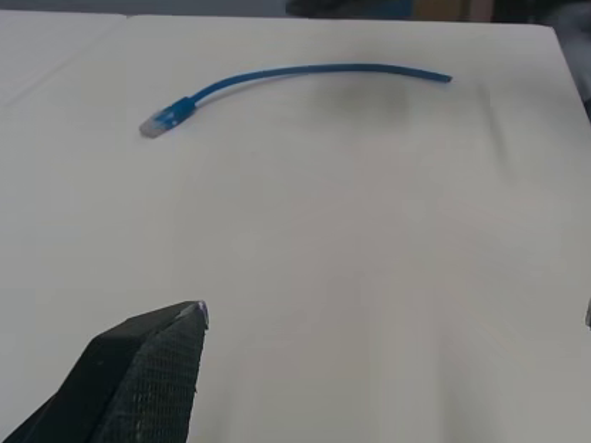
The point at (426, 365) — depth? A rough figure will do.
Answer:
Approximately 20 cm.
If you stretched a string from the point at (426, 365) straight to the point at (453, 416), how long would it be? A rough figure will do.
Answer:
Approximately 2 cm.
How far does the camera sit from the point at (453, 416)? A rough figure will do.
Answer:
Approximately 18 cm.
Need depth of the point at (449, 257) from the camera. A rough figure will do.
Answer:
Approximately 25 cm.
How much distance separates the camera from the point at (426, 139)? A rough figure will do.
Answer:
Approximately 34 cm.
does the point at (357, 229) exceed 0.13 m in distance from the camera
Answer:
Yes.
